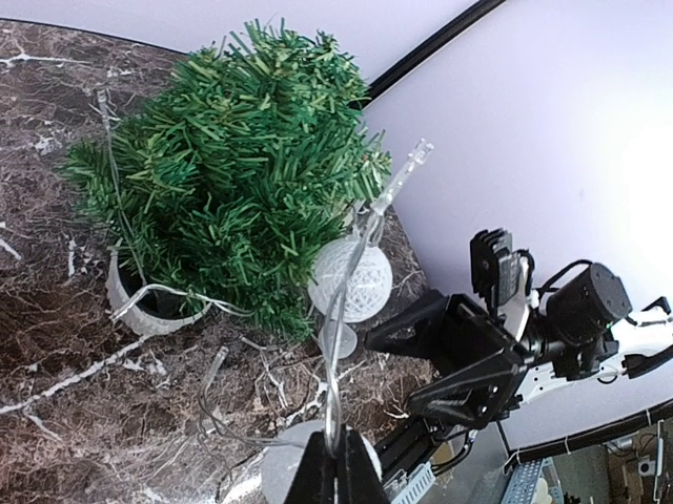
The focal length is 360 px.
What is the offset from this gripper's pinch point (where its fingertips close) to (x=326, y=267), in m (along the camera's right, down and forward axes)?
(-0.003, -0.046, 0.103)

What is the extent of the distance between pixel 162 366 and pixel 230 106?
270 mm

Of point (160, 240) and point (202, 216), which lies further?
point (160, 240)

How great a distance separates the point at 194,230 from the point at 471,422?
0.23m

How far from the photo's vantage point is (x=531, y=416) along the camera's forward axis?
702mm

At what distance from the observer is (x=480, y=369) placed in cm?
22.9

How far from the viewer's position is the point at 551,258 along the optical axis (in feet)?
2.21

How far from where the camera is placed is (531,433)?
0.70 meters

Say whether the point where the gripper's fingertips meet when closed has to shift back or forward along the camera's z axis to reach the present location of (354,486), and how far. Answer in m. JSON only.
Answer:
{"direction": "back", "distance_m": 0.030}

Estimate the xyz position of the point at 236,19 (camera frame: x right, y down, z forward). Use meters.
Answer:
(-0.168, -0.430, 0.554)

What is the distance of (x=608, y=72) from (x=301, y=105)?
0.79 metres

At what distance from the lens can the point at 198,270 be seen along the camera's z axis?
18.5 centimetres

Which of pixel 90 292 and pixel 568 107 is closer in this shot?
pixel 90 292

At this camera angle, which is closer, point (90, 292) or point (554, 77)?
point (90, 292)

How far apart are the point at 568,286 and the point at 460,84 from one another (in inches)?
26.84

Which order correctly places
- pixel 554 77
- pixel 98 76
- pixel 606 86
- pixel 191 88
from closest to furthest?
1. pixel 191 88
2. pixel 98 76
3. pixel 606 86
4. pixel 554 77

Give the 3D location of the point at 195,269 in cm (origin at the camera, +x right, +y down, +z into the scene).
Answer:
(-7.2, 0.9, 18.8)

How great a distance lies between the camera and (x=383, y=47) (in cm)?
77.4

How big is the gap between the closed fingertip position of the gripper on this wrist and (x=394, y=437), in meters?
0.47

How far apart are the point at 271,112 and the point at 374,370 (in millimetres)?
457

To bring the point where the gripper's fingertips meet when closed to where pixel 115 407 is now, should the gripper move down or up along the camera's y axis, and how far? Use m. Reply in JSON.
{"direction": "down", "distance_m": 0.084}

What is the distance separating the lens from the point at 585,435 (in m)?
0.60

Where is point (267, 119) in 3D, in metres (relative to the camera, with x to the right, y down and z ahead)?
(-0.027, -0.060, 0.152)

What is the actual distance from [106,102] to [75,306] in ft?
0.91

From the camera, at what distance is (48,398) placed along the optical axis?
0.22 metres

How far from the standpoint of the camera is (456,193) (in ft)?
2.65

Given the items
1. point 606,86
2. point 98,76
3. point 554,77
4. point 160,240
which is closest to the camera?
point 160,240
